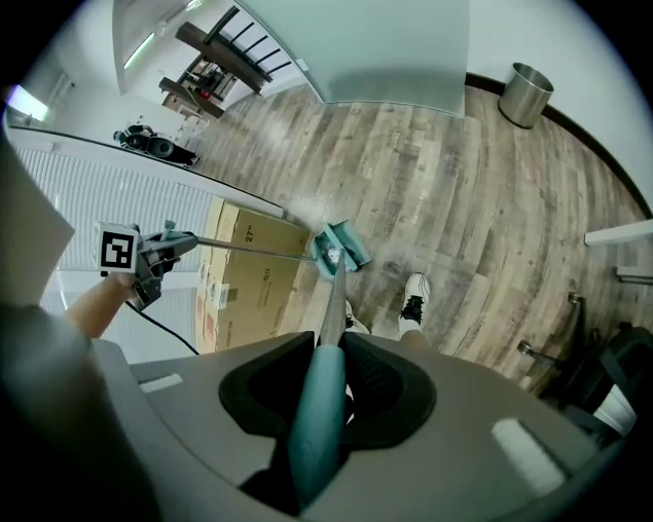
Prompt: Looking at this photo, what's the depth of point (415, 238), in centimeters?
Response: The depth is 61.1 cm.

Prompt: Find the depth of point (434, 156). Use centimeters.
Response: Its depth is about 55.1 cm.

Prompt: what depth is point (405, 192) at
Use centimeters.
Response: I'd estimate 62.6 cm.

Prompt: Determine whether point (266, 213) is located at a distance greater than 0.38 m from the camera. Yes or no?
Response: Yes.

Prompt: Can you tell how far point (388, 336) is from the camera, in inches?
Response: Close to 26.0 in.

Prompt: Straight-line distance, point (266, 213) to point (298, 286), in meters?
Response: About 0.457 m, straight-line.

